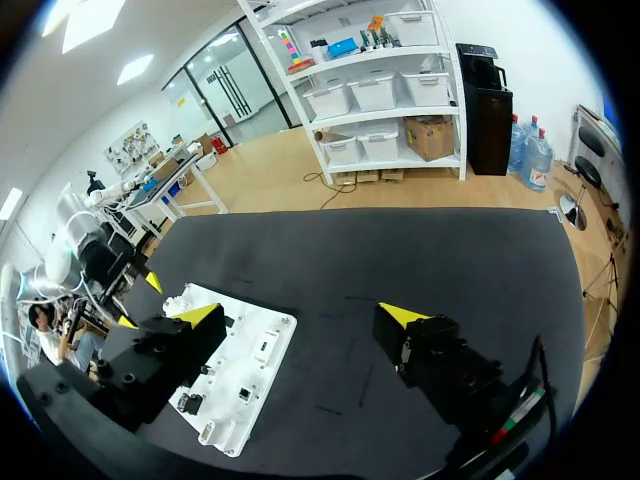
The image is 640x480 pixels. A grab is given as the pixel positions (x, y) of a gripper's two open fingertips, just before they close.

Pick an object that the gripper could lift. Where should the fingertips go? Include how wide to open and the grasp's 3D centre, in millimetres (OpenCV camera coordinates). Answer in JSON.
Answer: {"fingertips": [[241, 407], [260, 382]], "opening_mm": 51, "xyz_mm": [-78, 218, 216]}

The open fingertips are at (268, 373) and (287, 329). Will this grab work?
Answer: Yes

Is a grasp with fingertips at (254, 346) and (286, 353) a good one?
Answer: Yes

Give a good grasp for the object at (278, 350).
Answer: [[255, 373], [284, 322]]

